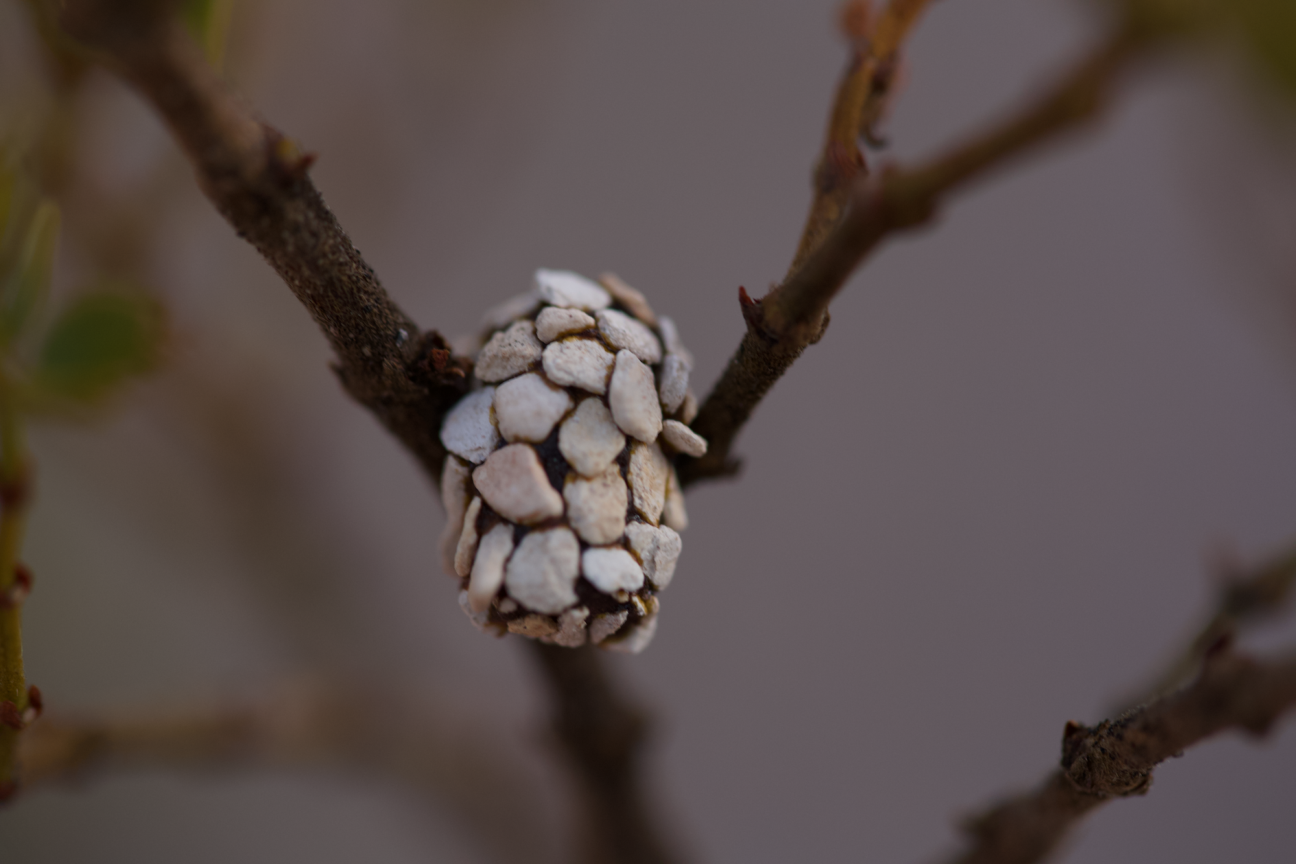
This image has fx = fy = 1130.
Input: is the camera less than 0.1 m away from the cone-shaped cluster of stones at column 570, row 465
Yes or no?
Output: Yes.
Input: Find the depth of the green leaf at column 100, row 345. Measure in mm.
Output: 69 mm.
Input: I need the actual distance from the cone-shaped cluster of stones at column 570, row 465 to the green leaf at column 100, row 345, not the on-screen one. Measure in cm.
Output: 3.3 cm.
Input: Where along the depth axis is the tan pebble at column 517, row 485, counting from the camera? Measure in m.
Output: 0.055 m.
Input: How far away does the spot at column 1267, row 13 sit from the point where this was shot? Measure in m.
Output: 0.038 m.
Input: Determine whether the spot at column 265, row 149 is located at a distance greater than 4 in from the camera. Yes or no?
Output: No.
